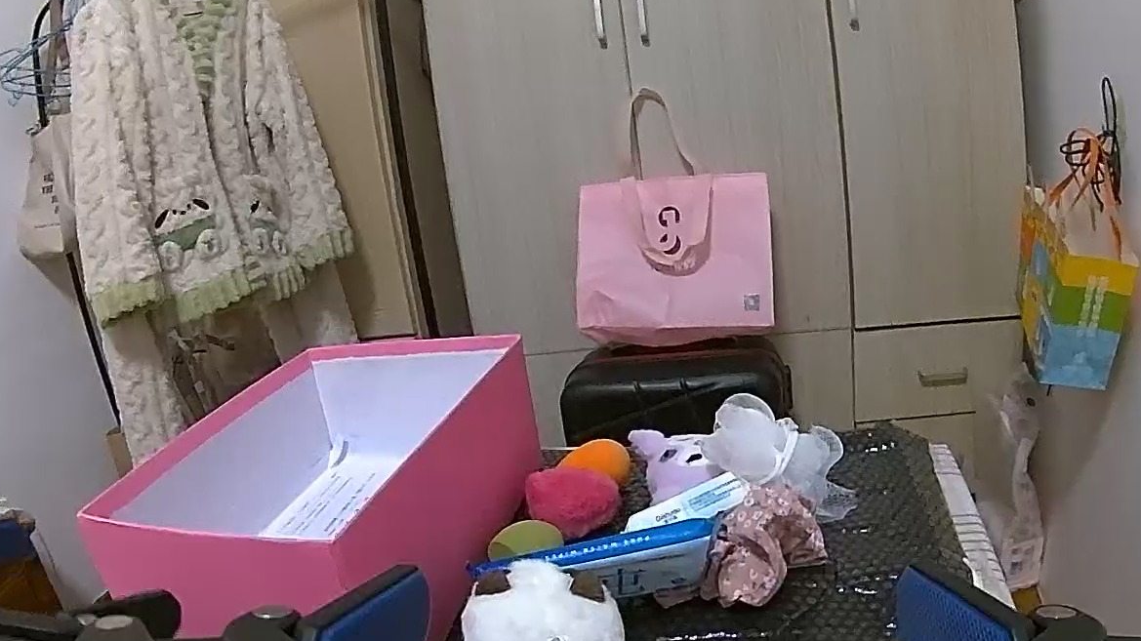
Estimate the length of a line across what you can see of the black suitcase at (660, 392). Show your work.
Physical size ≈ 36.3 cm
Endpoints: (560, 399), (791, 384)
Apparent size = sqrt((791 - 560)^2 + (399 - 384)^2) = 231 px
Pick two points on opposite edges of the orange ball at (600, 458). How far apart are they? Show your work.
Physical size ≈ 4.6 cm
Endpoints: (570, 449), (632, 468)
Apparent size = sqrt((632 - 570)^2 + (468 - 449)^2) = 65 px
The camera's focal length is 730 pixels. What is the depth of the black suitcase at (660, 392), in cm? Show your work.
Distance = focal length * physical size / apparent size = 730 * 36.3 / 231 = 114.7 cm
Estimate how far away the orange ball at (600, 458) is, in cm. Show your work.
Distance = focal length * physical size / apparent size = 730 * 4.6 / 65 = 51.7 cm
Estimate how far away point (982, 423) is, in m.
1.308
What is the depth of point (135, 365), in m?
0.956
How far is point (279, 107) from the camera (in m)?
1.127
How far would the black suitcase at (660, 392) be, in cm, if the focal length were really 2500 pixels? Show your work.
Distance = focal length * physical size / apparent size = 2500 * 36.3 / 231 = 392.9 cm
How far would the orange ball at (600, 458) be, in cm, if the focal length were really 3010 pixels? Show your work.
Distance = focal length * physical size / apparent size = 3010 * 4.6 / 65 = 213.0 cm
